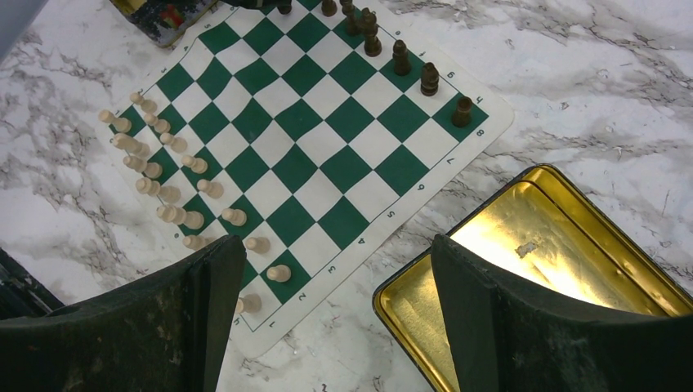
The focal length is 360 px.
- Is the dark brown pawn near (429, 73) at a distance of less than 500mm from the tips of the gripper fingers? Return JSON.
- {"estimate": true}
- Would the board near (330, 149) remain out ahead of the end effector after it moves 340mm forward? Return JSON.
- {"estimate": false}
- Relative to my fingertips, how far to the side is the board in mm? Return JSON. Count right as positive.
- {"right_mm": -12}
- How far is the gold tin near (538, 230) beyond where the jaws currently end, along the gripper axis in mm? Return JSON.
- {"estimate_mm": 86}
